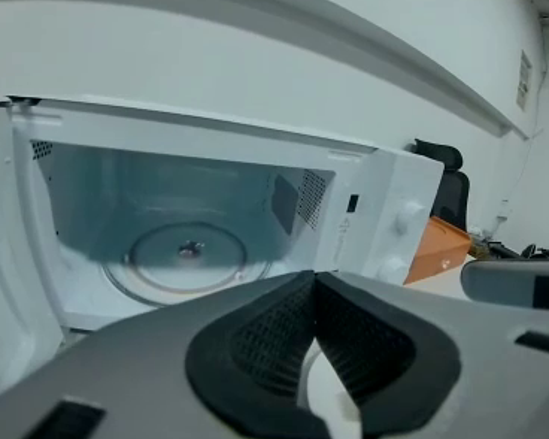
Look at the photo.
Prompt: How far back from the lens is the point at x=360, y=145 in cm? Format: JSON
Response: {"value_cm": 21.2}

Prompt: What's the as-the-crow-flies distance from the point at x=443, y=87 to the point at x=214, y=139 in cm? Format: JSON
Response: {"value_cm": 156.0}

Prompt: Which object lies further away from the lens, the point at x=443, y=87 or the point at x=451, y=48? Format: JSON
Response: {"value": "point at x=443, y=87"}

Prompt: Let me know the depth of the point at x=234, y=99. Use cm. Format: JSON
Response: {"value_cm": 77.0}

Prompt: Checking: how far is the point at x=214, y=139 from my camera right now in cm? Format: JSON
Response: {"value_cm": 17.2}

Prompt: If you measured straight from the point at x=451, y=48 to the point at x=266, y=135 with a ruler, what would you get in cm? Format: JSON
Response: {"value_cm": 137.7}

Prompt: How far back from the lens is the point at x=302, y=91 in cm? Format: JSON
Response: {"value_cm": 82.1}

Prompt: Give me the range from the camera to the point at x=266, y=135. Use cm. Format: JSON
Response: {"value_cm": 18.2}

